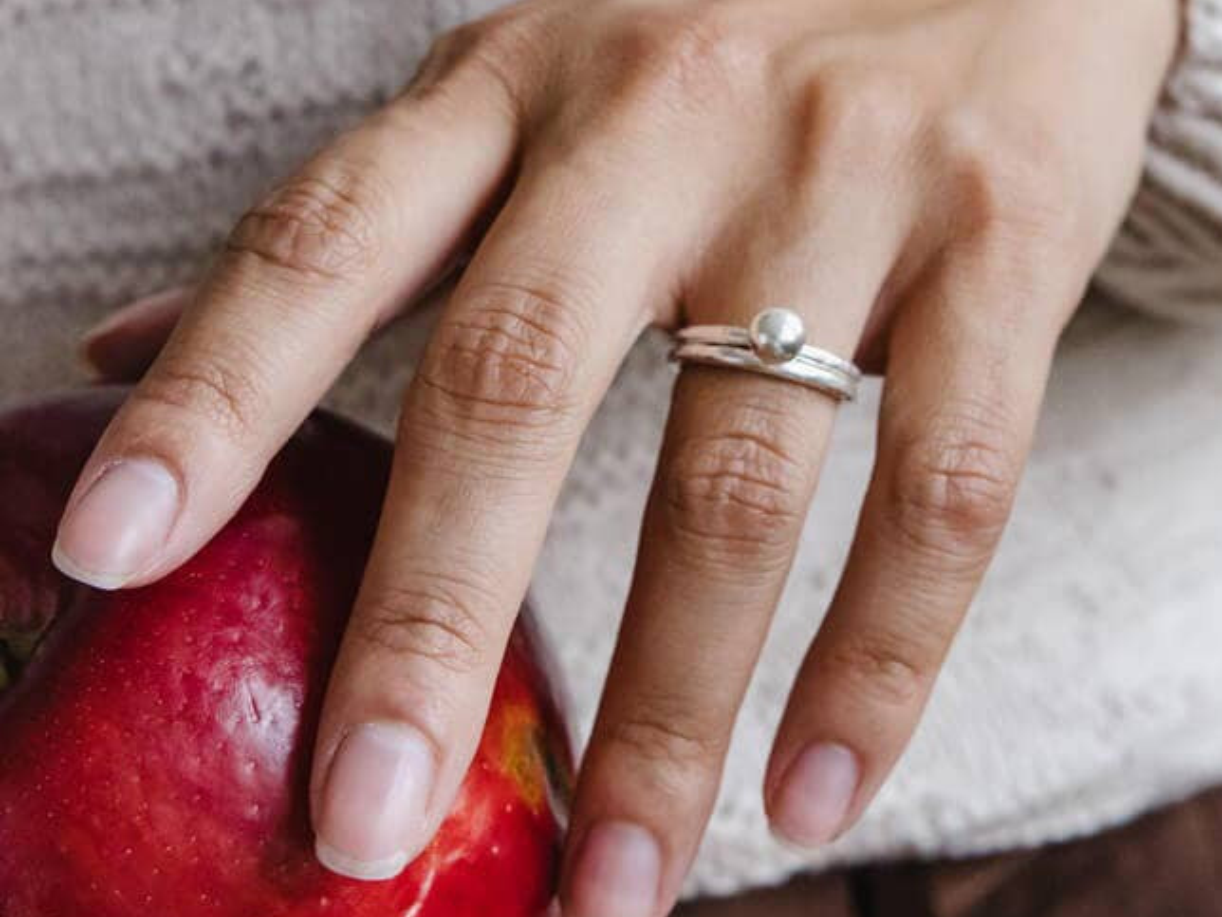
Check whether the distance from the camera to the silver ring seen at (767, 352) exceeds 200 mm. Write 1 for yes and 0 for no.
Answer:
1
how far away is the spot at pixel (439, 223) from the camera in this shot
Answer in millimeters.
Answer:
301
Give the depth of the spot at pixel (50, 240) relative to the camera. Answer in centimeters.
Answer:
37.3
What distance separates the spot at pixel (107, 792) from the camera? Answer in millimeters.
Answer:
290
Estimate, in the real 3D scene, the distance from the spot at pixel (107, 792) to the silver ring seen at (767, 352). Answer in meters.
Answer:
0.080
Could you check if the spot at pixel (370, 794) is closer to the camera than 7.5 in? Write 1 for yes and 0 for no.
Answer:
0
